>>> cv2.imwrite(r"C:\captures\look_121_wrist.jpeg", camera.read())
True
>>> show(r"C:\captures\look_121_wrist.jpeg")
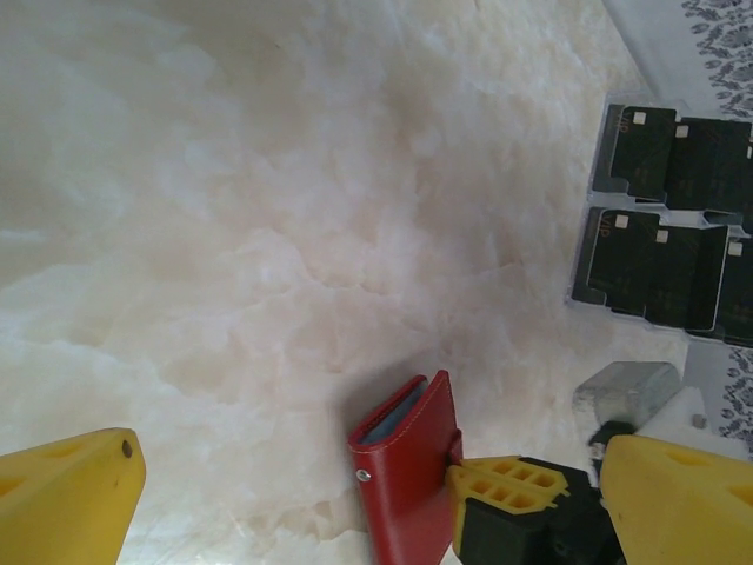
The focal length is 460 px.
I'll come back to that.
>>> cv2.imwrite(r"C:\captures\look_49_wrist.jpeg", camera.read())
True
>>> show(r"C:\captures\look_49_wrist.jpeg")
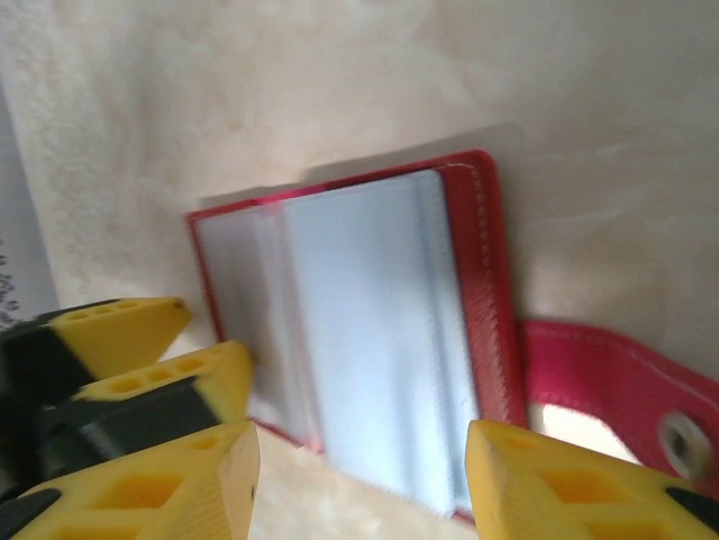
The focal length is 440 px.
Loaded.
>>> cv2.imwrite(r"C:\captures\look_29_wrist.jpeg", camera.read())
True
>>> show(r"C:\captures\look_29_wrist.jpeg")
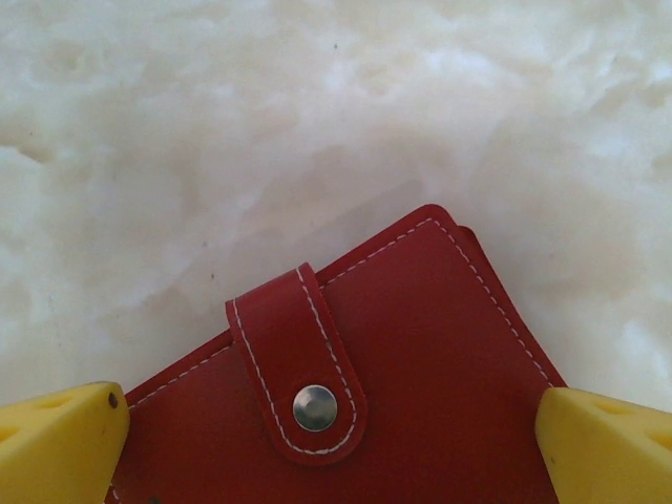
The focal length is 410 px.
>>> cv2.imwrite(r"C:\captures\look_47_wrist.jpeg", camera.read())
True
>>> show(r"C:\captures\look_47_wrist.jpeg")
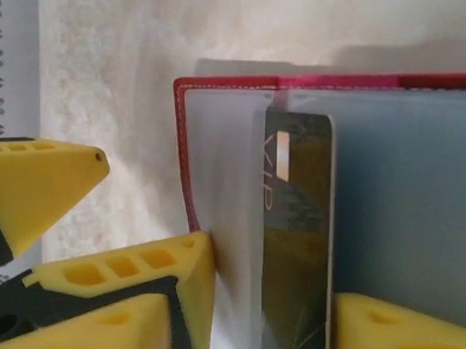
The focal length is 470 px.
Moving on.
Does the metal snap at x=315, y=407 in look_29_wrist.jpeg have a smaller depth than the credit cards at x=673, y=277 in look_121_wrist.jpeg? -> yes
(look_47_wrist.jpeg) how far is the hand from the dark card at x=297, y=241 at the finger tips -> 22 mm
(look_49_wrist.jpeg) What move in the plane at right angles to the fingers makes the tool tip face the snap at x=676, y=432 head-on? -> right by 61 mm, up by 8 mm
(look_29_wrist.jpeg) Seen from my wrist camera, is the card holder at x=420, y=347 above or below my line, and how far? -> up by 10 mm
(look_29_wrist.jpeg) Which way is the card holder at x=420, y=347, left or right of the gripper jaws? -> right
